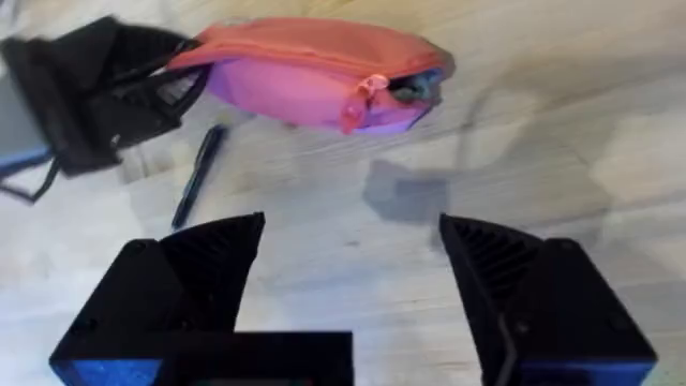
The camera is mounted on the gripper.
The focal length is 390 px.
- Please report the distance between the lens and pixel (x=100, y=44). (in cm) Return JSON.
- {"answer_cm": 28.4}
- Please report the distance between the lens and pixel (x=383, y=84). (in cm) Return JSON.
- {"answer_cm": 25.9}
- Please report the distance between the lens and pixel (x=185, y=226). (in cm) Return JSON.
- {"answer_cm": 44.7}
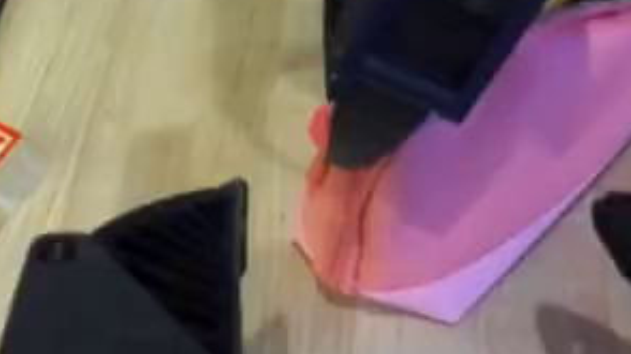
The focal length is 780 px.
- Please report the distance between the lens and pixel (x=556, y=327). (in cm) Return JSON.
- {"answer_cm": 29.9}
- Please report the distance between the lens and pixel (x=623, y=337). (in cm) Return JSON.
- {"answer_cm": 29.4}
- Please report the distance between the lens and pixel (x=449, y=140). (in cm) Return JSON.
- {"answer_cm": 26.2}
